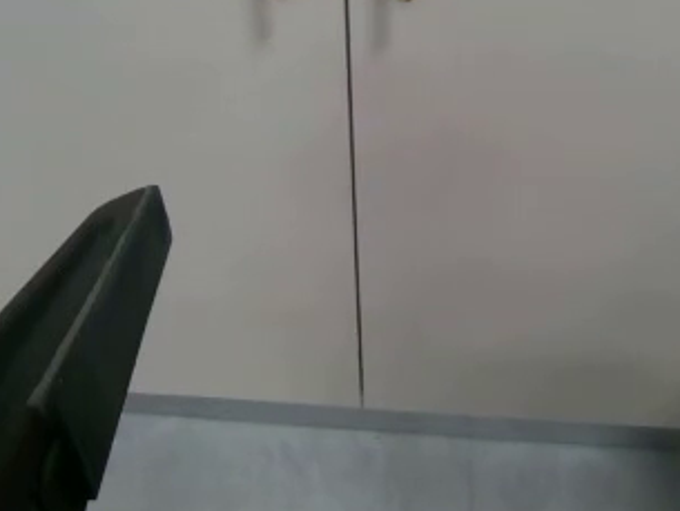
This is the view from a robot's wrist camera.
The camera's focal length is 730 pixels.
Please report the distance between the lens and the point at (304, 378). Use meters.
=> 0.717m.
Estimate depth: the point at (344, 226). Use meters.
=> 0.584m.
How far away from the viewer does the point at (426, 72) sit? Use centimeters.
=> 48.6cm.
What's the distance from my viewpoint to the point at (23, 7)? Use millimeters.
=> 496mm.
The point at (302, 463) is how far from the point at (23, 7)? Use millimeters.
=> 540mm.
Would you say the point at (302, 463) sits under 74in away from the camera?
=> Yes.
